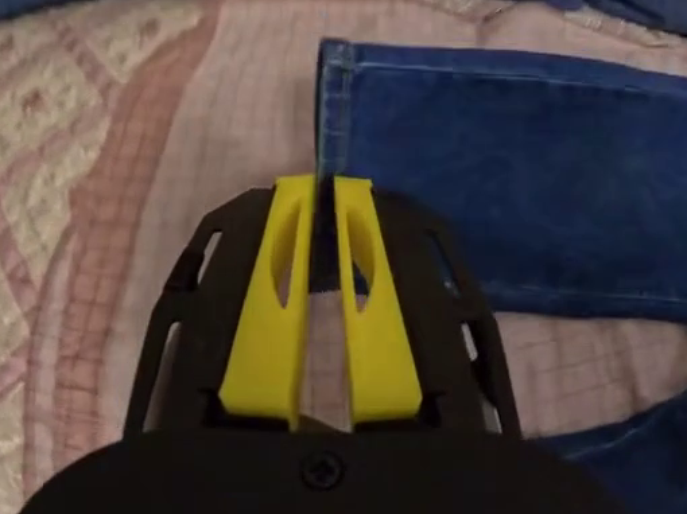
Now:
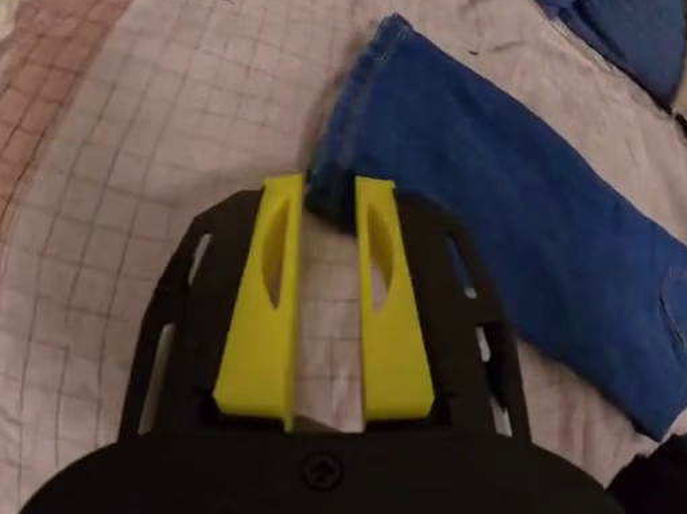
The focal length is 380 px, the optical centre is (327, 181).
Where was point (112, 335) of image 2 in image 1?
hidden
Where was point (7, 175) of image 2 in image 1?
[93, 343]
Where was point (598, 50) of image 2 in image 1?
[639, 22]
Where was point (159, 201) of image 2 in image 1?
hidden
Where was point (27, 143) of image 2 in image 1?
[103, 315]
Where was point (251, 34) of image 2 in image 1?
[262, 170]
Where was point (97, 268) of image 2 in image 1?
hidden
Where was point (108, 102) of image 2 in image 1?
[156, 270]
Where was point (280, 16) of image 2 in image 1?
[286, 142]
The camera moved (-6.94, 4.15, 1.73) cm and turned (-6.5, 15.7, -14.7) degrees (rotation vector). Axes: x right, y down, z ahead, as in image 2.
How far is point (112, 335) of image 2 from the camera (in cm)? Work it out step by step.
Match in image 1: hidden, so can't triangulate
Depth ≈ 15.4 cm
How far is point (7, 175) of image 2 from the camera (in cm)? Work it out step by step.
Match in image 1: (93, 343)
Lens distortion: too large to triangulate
Depth ≈ 15.7 cm
